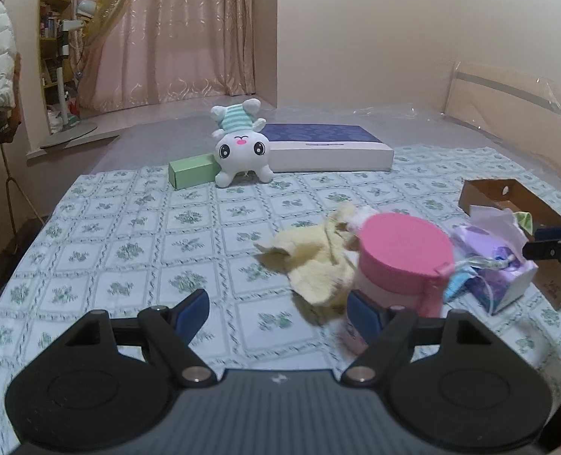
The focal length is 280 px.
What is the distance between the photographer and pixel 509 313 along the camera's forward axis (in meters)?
0.29

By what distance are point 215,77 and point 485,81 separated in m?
1.93

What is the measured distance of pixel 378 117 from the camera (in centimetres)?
123.6

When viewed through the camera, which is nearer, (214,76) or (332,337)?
(332,337)

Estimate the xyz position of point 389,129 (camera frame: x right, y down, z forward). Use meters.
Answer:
(0.456, -0.406, 1.057)

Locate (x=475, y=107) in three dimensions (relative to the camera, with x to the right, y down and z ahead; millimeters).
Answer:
(1273, -782, 1372)

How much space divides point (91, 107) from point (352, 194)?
7.016 ft

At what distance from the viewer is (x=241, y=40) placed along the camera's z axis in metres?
1.69

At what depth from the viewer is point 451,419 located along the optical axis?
0.04m

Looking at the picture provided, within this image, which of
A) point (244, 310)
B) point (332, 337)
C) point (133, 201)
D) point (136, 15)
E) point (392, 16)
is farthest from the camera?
point (136, 15)

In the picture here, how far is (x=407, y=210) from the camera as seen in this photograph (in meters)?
0.53

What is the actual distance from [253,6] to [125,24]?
97.1cm

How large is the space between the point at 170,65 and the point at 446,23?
6.608 ft

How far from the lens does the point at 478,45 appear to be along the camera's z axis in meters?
1.22

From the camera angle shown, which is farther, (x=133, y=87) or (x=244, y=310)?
(x=133, y=87)

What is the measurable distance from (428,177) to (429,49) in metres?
1.38

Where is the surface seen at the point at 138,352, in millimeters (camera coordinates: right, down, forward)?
(-154, 136, 256)

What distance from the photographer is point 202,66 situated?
5.950 ft

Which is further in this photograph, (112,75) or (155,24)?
(112,75)

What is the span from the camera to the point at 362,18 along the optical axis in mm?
1210

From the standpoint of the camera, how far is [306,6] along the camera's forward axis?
112.1cm

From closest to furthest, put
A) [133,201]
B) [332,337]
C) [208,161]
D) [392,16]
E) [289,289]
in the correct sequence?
[332,337] → [289,289] → [133,201] → [208,161] → [392,16]

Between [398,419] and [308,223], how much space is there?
0.45m
